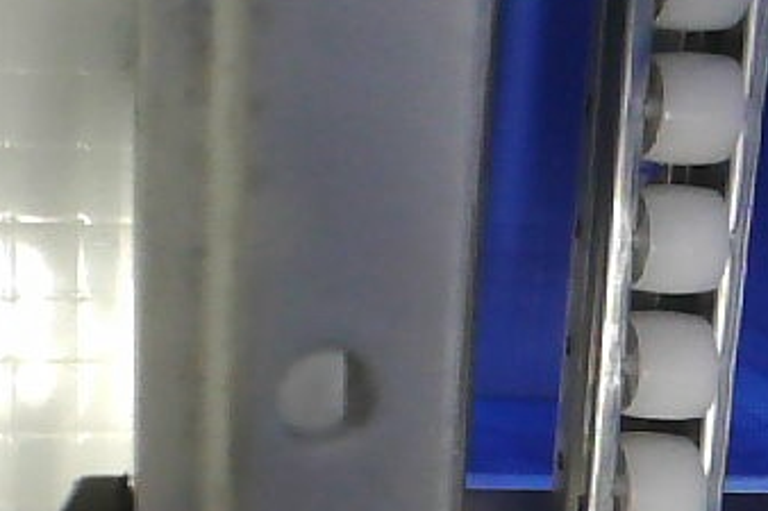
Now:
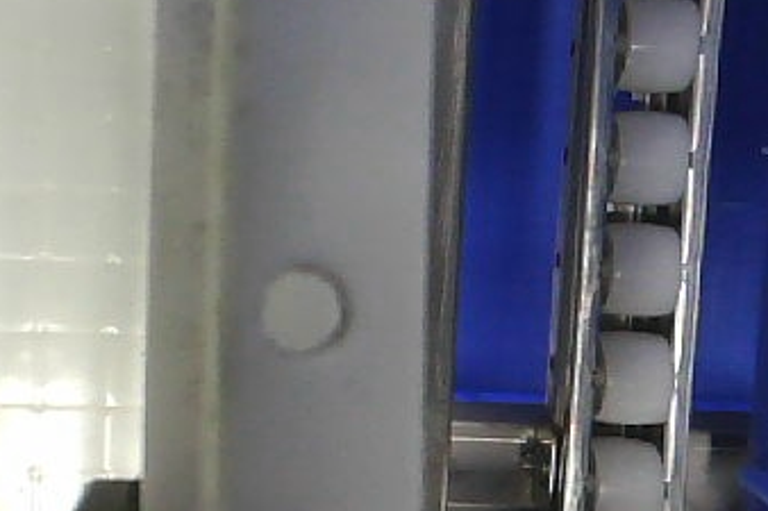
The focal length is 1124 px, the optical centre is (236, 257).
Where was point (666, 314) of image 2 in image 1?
[696, 417]
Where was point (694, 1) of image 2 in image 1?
[735, 60]
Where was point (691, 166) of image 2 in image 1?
[728, 251]
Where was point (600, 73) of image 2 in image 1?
[627, 140]
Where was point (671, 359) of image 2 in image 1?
[700, 467]
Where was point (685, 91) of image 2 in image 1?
[721, 164]
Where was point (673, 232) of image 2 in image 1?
[705, 323]
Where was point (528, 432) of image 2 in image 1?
out of view
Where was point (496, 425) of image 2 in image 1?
out of view
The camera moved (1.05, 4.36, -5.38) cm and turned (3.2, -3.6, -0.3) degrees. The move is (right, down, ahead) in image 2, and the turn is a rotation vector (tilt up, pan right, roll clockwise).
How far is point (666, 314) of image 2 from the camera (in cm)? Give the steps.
Match in image 1: (696, 417)
Lens distortion: small
Without the rotation = (696, 417) rotated by (-3.2, 3.6, 0.3) degrees = (785, 490)
Disparity in y = 490 - 314 = 176 px
Pixels from centre = 490 - 257 = 233 px
Depth = (focal length * move down - pixels from centre * move ahead) / disparity = (1124 * 4.36 - 233 * (-5.38)) / 176 = (4900.64 - (-1253.54)) / 176 = 6154.18 / 176 = 35.0 cm
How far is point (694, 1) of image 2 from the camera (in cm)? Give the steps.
Match in image 1: (735, 60)
Lens distortion: small
Without the rotation = (735, 60) rotated by (-3.2, 3.6, 0.3) degrees = (818, 122)
Disparity in x = 818 - 694 = 124 px
Pixels from centre = 818 - 236 = 582 px
Depth = (focal length * move right - pixels from centre * move ahead) / disparity = (1124 * 1.05 - 582 * (-5.38)) / 124 = (1180.2 - (-3131.16)) / 124 = 4311.36 / 124 = 34.8 cm
